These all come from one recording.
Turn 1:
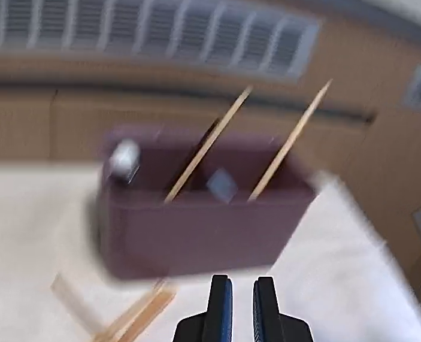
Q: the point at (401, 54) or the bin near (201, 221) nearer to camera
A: the bin near (201, 221)
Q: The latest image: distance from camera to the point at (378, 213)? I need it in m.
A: 0.662 metres
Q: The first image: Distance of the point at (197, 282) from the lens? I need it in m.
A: 0.337 metres
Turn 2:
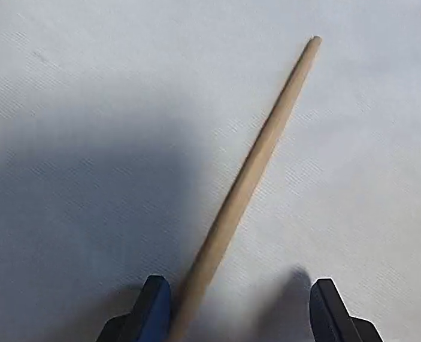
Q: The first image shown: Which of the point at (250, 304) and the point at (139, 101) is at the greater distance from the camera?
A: the point at (139, 101)
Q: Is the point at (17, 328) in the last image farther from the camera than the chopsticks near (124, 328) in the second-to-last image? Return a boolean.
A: false
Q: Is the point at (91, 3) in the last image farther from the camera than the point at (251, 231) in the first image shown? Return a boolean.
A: false
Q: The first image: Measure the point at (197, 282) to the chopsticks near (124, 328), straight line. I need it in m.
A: 0.087 metres
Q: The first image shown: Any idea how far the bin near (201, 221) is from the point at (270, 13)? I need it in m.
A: 0.247 metres
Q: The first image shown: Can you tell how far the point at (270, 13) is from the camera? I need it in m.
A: 0.384 metres
